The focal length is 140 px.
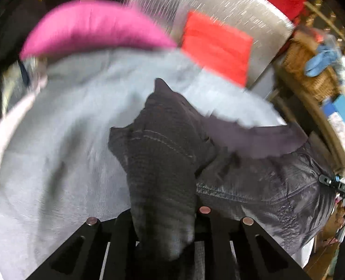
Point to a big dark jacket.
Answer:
[249,172]

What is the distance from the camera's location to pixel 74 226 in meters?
0.132

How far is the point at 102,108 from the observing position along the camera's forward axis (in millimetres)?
265

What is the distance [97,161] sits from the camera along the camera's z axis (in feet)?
0.661

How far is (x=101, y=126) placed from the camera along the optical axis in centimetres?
24.1

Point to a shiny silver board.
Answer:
[237, 7]

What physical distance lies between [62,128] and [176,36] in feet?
2.489

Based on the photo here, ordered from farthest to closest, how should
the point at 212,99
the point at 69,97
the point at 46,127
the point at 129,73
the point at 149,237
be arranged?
the point at 212,99 > the point at 129,73 > the point at 69,97 > the point at 46,127 > the point at 149,237

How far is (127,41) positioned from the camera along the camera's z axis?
0.884ft

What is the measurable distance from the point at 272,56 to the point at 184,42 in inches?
23.65

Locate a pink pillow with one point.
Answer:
(93, 28)

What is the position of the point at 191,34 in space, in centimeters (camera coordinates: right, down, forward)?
(9.6, -51.4, 54.5)

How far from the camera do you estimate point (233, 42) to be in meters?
0.572

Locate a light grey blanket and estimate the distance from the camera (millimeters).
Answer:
(59,154), 180 millimeters

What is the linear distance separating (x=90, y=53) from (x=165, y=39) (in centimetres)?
20.1

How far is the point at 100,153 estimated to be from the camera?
0.213m

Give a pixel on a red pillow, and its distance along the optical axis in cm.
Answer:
[217, 44], 56.3 cm

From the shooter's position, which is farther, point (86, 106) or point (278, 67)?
point (278, 67)

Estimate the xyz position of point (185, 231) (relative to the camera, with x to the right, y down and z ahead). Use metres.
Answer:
(0.007, 0.049, 0.065)

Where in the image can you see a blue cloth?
(319,58)

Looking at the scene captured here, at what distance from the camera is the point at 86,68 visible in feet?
0.943

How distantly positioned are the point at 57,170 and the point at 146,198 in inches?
7.37

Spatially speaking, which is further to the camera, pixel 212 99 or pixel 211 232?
pixel 212 99
